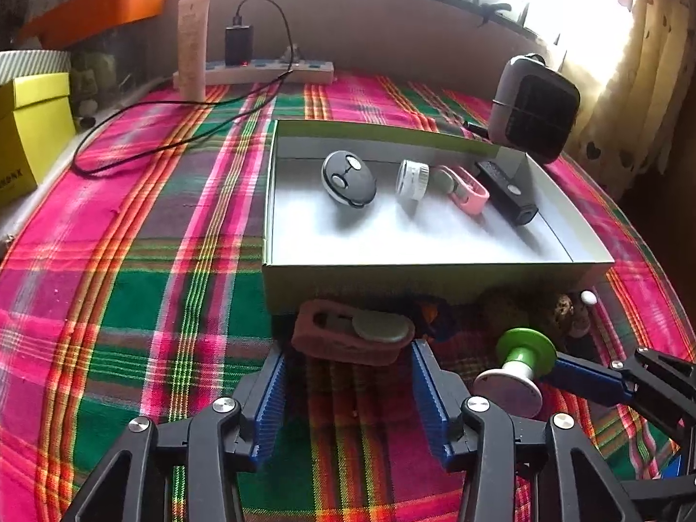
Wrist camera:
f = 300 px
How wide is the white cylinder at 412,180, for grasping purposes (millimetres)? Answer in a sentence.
Measured across, the white cylinder at 412,180 comes to 21 millimetres.
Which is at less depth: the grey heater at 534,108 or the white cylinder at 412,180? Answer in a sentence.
Comparing how far the grey heater at 534,108 and the white cylinder at 412,180 are from the camera, the nearer is the white cylinder.
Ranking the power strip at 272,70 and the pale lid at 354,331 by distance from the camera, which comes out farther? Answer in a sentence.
As for the power strip at 272,70 and the pale lid at 354,331, the farther away is the power strip.
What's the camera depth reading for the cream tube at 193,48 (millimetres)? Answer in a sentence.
In camera coordinates, the cream tube at 193,48 has a depth of 241 millimetres.
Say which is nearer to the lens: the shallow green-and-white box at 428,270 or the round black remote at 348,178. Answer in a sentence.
The nearer to the camera, of the shallow green-and-white box at 428,270 and the round black remote at 348,178, is the shallow green-and-white box.
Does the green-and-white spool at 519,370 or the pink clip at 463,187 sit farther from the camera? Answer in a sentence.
For the green-and-white spool at 519,370 versus the pink clip at 463,187, the deeper object is the pink clip.
